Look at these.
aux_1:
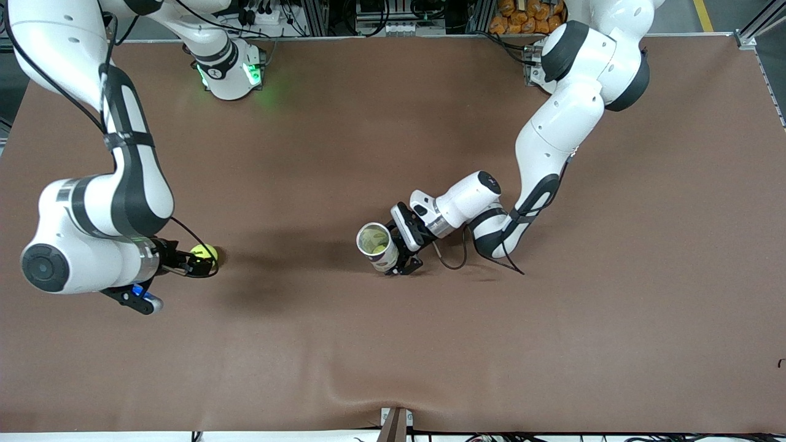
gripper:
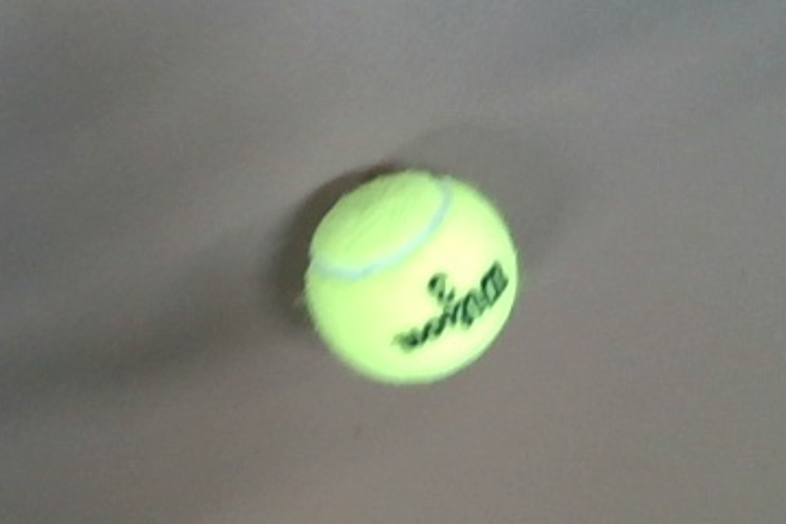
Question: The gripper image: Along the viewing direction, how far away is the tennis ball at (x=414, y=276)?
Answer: 25.0 centimetres from the camera.

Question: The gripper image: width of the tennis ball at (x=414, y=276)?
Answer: 6.9 centimetres wide.

